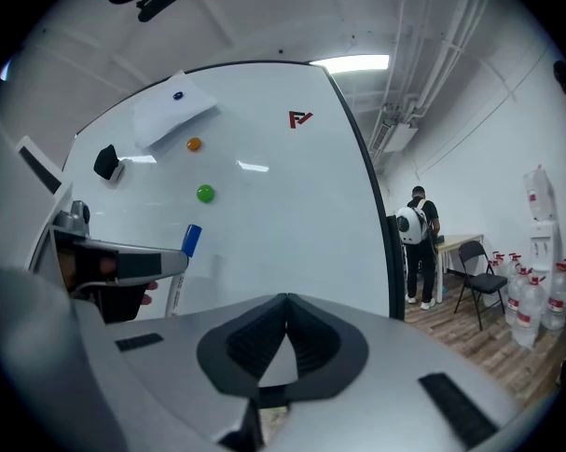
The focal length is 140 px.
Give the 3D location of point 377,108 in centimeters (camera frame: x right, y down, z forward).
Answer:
(187.2, -235.8, 199.9)

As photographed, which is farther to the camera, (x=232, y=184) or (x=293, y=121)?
(x=293, y=121)

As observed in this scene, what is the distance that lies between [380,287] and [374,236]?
0.109 meters

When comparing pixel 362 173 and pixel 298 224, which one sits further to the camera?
pixel 362 173

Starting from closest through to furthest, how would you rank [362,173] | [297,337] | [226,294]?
[297,337], [226,294], [362,173]

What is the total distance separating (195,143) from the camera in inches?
9.37

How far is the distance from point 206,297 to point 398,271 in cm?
37.7

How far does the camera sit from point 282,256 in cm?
23.3

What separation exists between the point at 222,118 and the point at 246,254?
30.1 cm

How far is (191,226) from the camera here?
0.511ft

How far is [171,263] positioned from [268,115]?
1.108 feet

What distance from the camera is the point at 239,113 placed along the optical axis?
266 millimetres

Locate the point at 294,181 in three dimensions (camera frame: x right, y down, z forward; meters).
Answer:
(0.021, -0.083, 0.255)

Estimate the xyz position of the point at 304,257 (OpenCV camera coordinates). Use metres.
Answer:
(0.037, 0.054, 0.237)

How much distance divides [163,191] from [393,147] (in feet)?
13.559

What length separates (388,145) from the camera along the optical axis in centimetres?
255.2

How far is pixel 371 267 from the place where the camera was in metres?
0.247

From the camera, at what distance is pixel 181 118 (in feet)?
0.766

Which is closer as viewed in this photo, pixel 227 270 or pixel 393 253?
pixel 227 270

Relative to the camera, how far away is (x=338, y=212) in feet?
0.838

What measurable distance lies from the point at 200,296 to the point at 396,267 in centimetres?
38.6

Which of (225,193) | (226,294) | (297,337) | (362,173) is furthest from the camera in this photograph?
(362,173)

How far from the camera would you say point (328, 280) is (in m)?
0.235
